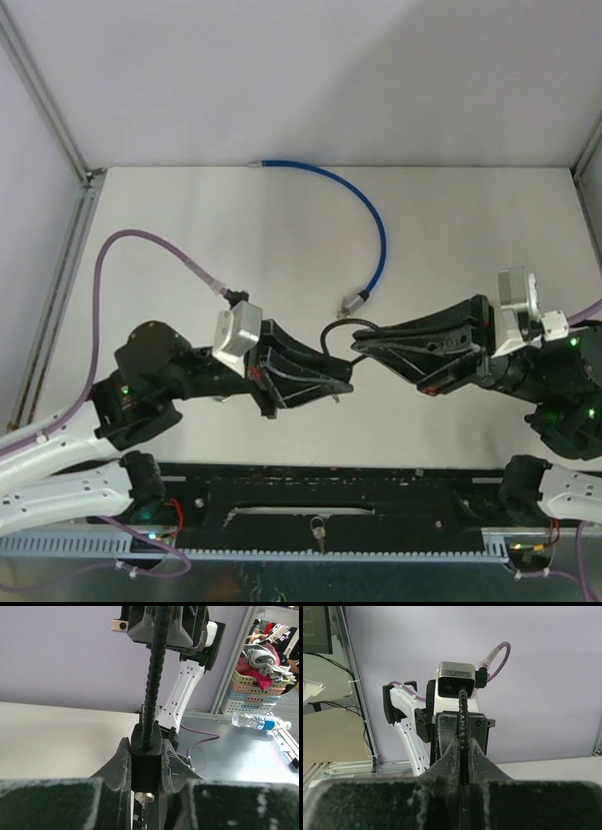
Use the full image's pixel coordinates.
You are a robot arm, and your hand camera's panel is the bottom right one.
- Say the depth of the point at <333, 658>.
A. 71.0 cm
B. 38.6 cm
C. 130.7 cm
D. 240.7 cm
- A. 71.0 cm
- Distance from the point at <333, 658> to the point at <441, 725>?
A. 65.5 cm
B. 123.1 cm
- A. 65.5 cm
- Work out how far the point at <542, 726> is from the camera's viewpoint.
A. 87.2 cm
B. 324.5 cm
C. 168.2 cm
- A. 87.2 cm
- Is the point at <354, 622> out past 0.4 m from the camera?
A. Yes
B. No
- A. Yes
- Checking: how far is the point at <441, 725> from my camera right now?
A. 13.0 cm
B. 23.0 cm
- B. 23.0 cm
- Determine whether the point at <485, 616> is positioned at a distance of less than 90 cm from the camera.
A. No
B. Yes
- B. Yes
